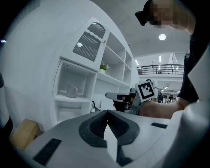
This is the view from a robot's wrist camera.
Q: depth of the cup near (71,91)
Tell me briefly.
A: About 32.3 centimeters.
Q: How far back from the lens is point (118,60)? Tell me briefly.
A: About 68.8 centimeters from the camera.
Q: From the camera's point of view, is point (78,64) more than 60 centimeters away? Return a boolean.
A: False
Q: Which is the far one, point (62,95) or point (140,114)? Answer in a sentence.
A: Point (62,95) sits farther back.
